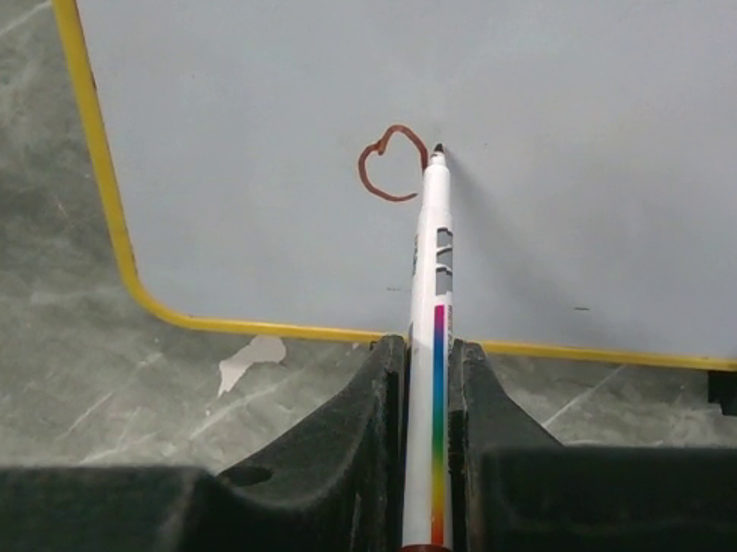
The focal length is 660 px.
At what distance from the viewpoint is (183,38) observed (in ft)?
0.652

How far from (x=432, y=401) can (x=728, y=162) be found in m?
0.144

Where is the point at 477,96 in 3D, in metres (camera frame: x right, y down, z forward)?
(0.034, -0.056, 0.200)

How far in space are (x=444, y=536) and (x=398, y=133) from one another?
13.6cm

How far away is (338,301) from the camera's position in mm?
260

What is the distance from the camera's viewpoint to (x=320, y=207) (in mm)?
233

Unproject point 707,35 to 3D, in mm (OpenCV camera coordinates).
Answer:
(98, -70, 178)

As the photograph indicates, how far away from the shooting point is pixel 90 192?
0.308m

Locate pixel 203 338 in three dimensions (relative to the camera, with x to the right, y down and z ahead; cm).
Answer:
(-7.0, 2.7, 29.7)

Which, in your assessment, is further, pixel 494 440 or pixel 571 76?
pixel 571 76

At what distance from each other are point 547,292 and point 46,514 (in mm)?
229

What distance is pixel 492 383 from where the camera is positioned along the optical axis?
0.375 ft

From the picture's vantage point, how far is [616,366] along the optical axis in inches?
11.53

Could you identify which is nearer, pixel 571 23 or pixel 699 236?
pixel 571 23

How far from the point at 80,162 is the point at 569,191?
0.710ft

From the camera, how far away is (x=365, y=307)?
0.261 meters

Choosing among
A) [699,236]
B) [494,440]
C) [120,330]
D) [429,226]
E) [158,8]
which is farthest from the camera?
[120,330]

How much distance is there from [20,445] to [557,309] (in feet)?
0.739

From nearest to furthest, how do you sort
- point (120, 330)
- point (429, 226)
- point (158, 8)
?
point (429, 226)
point (158, 8)
point (120, 330)

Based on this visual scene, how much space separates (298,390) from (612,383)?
142mm

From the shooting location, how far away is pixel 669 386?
11.45 inches

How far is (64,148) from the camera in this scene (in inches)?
12.26

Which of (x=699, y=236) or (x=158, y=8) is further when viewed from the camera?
(x=699, y=236)
